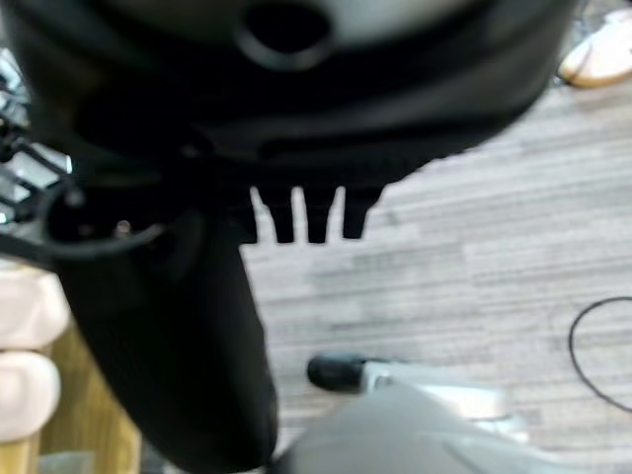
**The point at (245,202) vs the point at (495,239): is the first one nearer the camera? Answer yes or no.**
yes

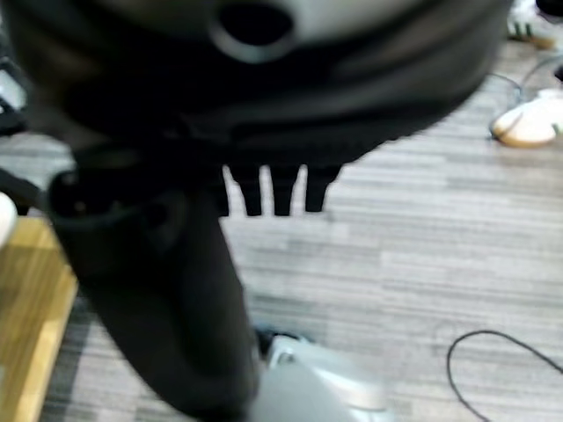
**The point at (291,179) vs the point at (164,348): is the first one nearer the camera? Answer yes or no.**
no

